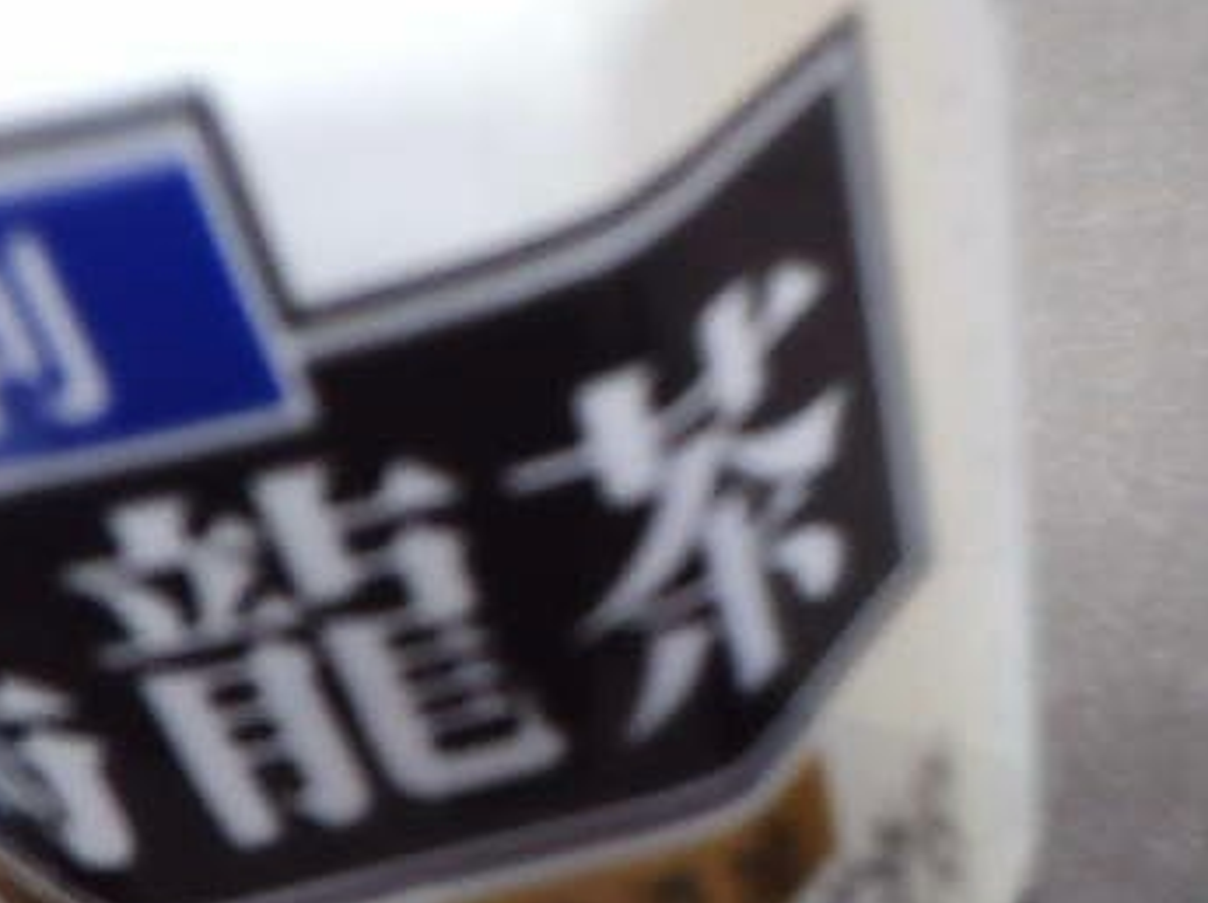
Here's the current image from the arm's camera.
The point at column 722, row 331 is 15.2 centimeters above the tabletop.
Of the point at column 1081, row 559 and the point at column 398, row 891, the point at column 1081, row 559 is lower.
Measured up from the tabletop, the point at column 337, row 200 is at 16.1 centimeters.
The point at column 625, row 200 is 15.8 centimeters above the tabletop.
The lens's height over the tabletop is 18.3 centimeters.
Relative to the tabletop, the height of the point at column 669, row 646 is 13.9 centimeters.
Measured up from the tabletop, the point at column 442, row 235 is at 15.9 centimeters.
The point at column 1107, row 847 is 0.0 centimeters above the tabletop.
